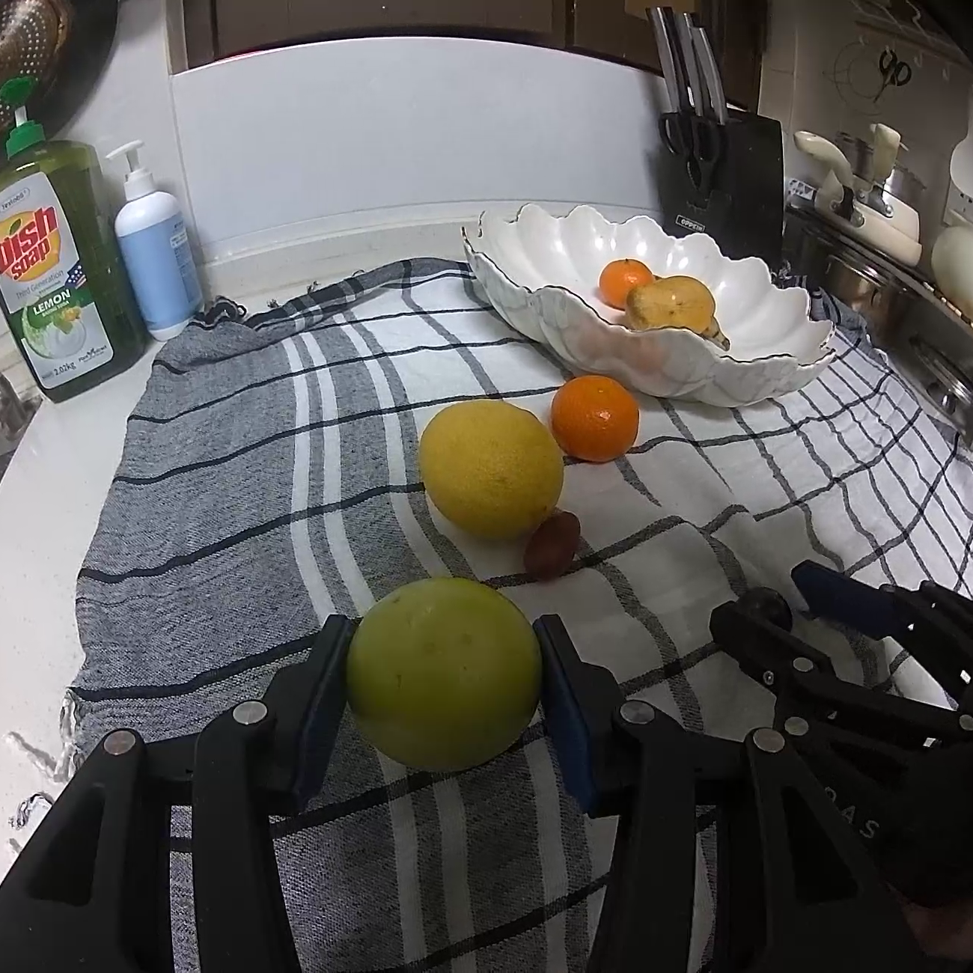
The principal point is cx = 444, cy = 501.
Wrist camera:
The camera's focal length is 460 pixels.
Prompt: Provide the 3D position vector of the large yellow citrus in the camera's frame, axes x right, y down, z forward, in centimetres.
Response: (1.7, -1.4, 16.2)

